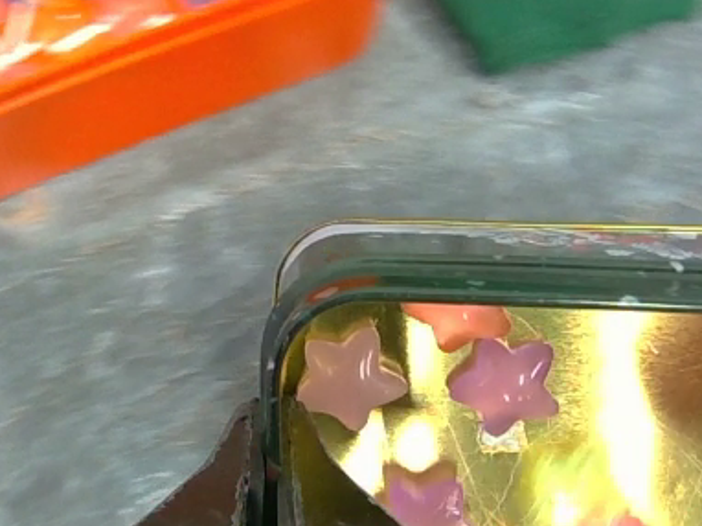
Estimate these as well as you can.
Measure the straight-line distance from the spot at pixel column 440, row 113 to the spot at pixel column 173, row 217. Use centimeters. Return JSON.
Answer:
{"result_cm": 10.3}
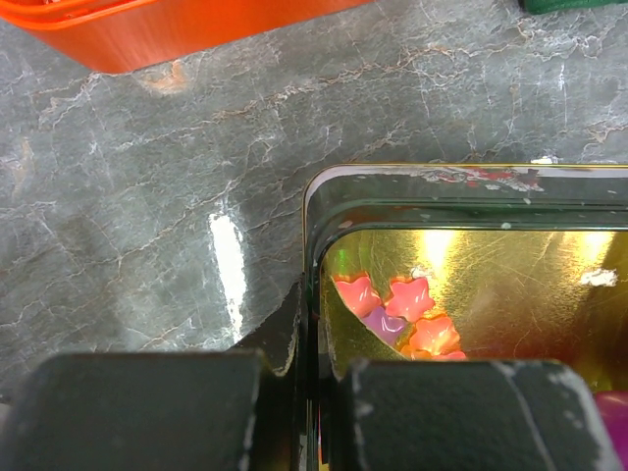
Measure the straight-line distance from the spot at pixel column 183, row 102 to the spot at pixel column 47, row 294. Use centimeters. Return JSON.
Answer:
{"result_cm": 11.2}
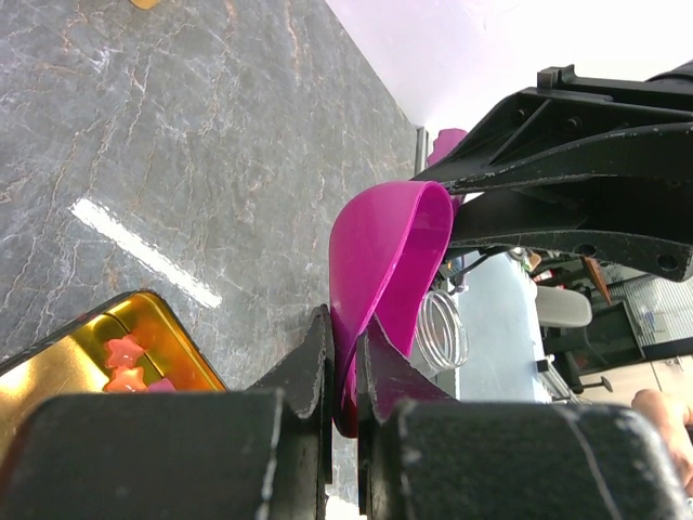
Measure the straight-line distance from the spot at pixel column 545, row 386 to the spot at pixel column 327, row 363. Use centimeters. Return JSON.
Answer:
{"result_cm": 101.1}
